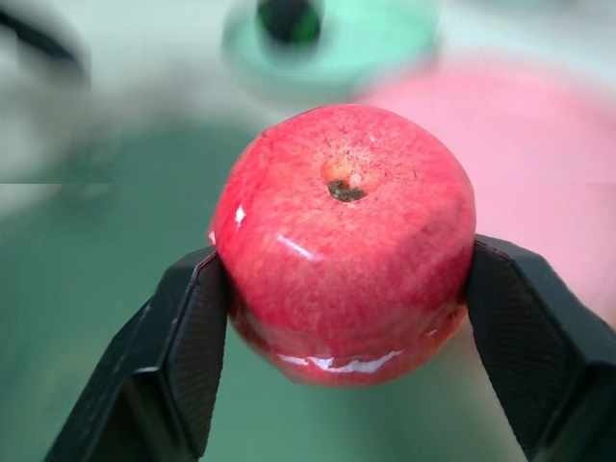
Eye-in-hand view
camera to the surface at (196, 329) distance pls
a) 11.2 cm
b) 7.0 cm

b)

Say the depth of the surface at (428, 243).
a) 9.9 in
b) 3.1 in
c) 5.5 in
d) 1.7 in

b)

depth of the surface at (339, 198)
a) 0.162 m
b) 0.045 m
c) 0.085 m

c)

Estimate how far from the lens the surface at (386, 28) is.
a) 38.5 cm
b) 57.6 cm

a)

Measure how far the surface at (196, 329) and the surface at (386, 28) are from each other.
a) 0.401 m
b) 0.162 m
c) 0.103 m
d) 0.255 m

a)

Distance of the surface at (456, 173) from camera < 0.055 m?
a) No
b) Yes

a)

